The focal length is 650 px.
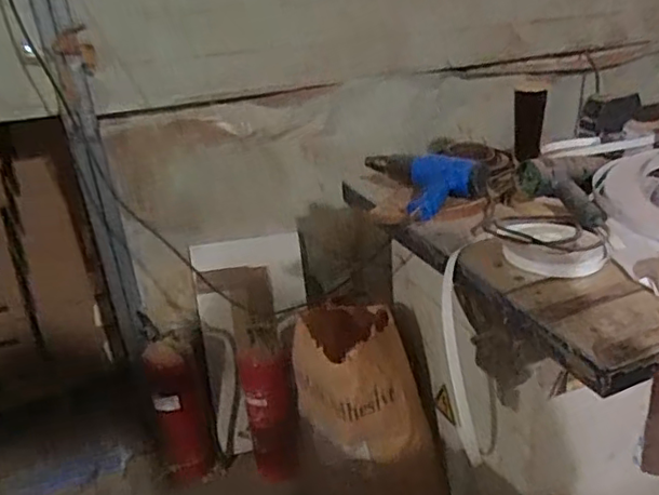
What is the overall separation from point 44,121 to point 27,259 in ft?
1.778

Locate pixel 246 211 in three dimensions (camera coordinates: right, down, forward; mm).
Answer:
(-209, -93, 1756)

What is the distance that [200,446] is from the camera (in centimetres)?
178.4

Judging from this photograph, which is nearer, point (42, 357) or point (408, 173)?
point (408, 173)

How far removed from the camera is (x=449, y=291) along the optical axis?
108.6 cm

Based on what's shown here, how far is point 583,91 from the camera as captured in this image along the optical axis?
2240mm

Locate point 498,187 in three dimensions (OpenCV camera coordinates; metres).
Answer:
(0.342, -0.121, 1.290)

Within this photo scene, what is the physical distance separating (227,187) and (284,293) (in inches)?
14.62

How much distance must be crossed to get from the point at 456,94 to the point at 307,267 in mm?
672

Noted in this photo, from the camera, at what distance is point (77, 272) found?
1934 millimetres

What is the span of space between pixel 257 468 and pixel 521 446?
85.3 centimetres

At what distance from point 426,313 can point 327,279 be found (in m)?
0.582

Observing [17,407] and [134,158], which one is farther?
[17,407]

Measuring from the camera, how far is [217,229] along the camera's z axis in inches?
68.49

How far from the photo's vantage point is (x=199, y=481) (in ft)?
5.820

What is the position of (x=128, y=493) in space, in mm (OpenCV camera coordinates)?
(-511, 634, 1721)

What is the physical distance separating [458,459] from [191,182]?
0.915 metres

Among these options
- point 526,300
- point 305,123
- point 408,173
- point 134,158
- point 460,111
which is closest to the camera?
point 526,300

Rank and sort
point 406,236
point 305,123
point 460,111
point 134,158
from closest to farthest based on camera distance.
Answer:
point 406,236 → point 134,158 → point 305,123 → point 460,111

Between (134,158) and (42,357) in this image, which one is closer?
(134,158)

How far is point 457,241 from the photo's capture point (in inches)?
44.46

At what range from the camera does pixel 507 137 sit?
6.826 feet

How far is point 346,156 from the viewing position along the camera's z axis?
1.834 m
